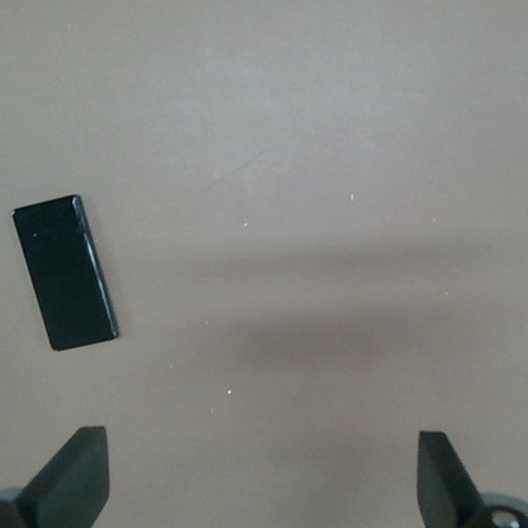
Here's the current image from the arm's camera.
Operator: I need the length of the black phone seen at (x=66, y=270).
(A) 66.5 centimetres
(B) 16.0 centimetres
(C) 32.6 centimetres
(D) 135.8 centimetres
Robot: (B) 16.0 centimetres
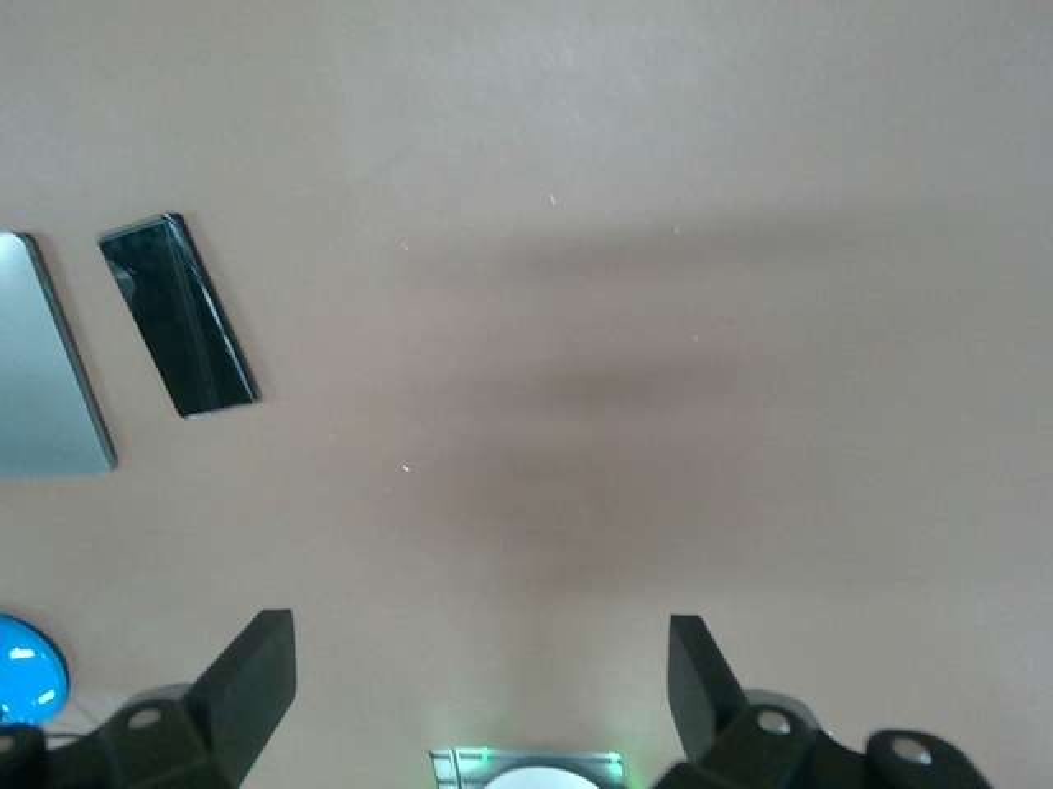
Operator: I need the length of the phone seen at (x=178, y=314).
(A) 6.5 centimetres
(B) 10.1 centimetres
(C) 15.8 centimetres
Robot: (C) 15.8 centimetres
